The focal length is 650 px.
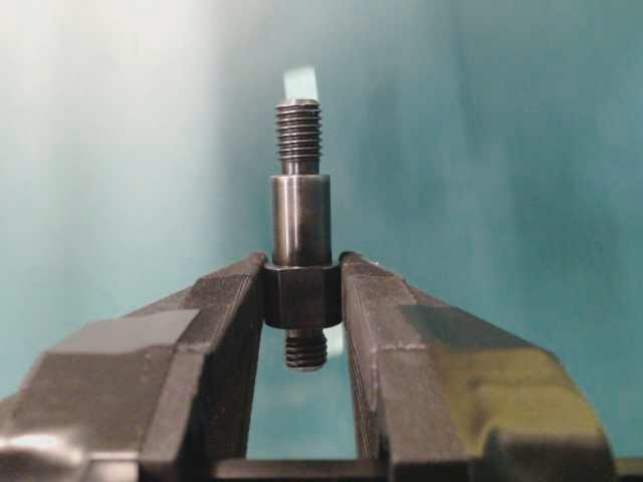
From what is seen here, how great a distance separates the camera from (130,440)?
2.58 inches

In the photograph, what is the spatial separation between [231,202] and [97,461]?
0.569ft

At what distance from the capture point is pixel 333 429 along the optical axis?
214 mm

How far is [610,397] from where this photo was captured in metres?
0.218

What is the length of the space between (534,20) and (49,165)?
0.188 m

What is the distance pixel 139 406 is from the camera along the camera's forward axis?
0.232 feet

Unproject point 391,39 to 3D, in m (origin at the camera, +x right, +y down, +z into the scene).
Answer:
(0.028, -0.079, 0.246)

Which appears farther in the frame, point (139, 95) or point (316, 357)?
point (139, 95)

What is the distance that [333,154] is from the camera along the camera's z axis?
23.6 cm

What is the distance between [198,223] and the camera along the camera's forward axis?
230 millimetres

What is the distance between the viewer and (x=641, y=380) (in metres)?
0.219

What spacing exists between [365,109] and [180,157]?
2.74 inches

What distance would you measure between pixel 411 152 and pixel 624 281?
0.087m

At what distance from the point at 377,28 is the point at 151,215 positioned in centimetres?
10.9

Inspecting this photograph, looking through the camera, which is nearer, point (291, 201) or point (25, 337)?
point (291, 201)

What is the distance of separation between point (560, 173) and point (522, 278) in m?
0.042

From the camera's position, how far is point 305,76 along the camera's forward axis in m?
0.243

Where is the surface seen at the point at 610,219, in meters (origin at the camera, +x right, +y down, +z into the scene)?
(0.105, -0.011, 0.233)

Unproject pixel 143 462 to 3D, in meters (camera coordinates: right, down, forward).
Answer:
(-0.017, 0.021, 0.063)

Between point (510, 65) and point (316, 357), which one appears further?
point (510, 65)

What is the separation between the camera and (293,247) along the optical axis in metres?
0.158
